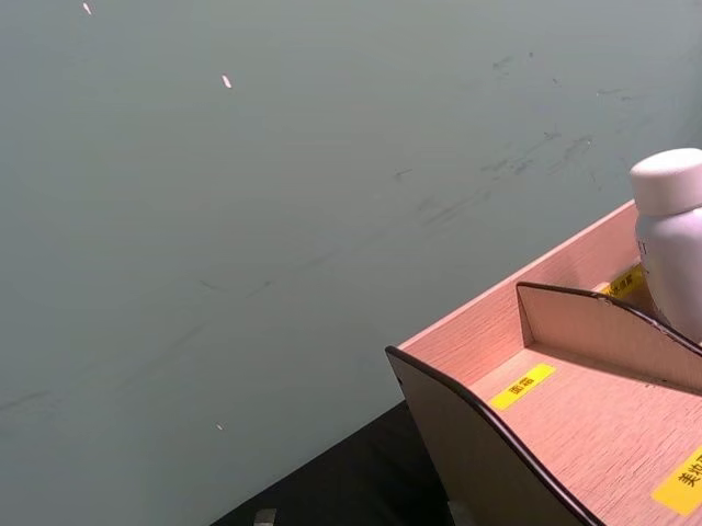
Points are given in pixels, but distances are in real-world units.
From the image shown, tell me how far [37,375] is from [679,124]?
0.698 metres

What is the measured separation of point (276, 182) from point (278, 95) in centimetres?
6.6

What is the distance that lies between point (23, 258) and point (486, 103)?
1.296ft

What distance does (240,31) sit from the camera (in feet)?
1.030

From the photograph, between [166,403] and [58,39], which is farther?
[166,403]

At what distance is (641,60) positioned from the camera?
18.50 inches

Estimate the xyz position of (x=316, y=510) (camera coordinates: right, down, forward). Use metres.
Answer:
(-0.028, 0.198, 0.334)

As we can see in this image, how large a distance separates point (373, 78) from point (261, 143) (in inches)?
4.28

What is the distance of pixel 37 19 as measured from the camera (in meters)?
0.271

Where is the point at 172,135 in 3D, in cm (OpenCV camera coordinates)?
(-13.0, -8.8, 31.1)

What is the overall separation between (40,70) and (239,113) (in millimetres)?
127

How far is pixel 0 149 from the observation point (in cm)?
27.6

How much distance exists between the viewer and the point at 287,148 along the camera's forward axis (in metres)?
0.342

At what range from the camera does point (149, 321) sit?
33.0 cm

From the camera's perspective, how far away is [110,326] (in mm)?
320

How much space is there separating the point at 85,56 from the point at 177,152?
3.19 inches

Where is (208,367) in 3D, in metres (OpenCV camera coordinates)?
(-0.118, 0.091, 0.354)

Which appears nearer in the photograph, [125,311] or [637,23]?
[125,311]

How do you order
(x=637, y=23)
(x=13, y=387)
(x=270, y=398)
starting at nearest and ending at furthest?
(x=13, y=387), (x=270, y=398), (x=637, y=23)

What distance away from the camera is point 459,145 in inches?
15.78

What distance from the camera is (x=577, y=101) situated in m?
0.446

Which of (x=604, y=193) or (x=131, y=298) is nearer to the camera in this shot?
(x=131, y=298)

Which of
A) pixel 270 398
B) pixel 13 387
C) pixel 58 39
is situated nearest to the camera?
pixel 58 39
